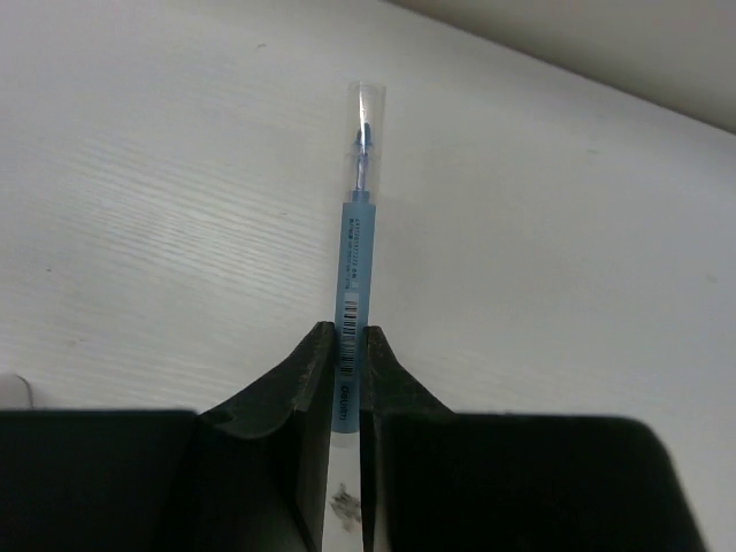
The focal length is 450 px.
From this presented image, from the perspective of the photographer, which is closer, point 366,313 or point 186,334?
point 366,313

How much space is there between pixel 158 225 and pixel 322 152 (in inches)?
3.21

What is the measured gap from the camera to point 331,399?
13.5 centimetres

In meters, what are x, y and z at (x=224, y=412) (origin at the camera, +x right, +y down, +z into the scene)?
(-0.024, 0.022, 0.077)

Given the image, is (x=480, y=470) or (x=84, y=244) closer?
(x=480, y=470)

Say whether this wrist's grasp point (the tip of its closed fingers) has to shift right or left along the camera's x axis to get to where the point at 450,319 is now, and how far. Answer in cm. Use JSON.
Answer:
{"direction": "right", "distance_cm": 4.7}

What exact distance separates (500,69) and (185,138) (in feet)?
0.520

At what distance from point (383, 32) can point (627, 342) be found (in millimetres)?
200

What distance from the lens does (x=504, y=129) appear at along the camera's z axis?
0.227 meters

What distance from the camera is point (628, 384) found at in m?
0.232

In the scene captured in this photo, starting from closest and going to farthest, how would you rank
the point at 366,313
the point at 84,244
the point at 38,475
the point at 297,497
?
the point at 38,475, the point at 297,497, the point at 366,313, the point at 84,244

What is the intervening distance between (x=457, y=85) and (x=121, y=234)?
17.4 centimetres

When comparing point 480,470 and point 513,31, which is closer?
point 480,470

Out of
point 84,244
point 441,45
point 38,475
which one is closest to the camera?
point 38,475

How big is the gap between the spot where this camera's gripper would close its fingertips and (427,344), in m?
0.076

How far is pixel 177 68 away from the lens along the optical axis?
20.2cm

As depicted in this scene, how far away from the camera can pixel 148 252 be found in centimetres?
19.8

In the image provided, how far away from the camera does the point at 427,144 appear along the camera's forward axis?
0.220 m

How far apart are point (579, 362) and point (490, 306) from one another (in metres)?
0.056

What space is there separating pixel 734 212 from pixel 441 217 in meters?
0.172

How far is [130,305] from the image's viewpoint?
19.5cm

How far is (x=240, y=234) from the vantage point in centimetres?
20.4

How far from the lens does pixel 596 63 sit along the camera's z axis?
0.240 metres

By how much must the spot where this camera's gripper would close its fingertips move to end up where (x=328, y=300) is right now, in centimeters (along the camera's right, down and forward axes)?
(-1.1, -0.9, 5.9)

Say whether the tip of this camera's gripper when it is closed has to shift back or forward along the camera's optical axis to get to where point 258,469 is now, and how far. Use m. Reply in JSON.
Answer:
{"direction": "back", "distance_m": 0.100}

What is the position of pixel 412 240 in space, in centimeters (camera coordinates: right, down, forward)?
(2.3, -2.0, 21.7)

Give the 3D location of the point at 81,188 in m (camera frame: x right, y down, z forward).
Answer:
(-0.123, -0.042, 0.194)
